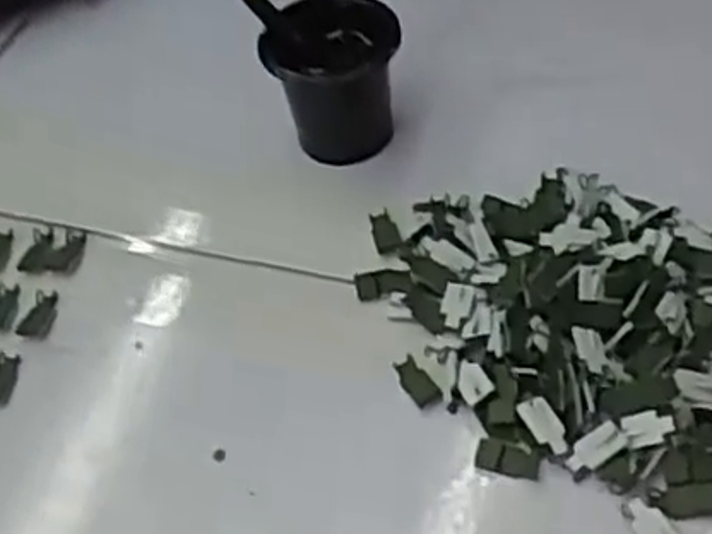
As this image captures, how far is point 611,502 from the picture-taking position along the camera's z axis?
23.6cm

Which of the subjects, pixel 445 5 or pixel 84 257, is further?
pixel 445 5

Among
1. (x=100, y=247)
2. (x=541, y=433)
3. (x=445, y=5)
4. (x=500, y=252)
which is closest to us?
(x=541, y=433)

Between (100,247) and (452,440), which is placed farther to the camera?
(100,247)

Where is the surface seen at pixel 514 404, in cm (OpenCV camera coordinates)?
(3.6, 3.1, 25.1)

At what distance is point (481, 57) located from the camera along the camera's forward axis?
1.201 ft

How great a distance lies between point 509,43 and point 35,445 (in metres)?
0.197

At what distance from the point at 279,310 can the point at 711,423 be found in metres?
0.109

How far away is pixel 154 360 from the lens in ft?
0.916

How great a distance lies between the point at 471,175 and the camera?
0.390 m

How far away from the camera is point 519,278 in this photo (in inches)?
10.29

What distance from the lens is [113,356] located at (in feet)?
0.923

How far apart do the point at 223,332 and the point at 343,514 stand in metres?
0.061

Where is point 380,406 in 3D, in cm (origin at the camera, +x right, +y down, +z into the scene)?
(0.6, 3.3, 26.2)

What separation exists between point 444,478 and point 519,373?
0.096ft

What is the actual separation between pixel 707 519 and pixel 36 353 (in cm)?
16.5

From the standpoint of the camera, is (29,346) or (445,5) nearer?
(29,346)

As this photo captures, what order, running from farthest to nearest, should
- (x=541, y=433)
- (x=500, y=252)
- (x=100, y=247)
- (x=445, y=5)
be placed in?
1. (x=445, y=5)
2. (x=100, y=247)
3. (x=500, y=252)
4. (x=541, y=433)

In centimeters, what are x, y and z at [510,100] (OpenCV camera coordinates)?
(5.2, -5.6, 37.0)

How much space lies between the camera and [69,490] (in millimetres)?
257

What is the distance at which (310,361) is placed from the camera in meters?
0.273

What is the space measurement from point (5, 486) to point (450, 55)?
0.644ft

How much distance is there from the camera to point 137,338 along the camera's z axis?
11.16 inches
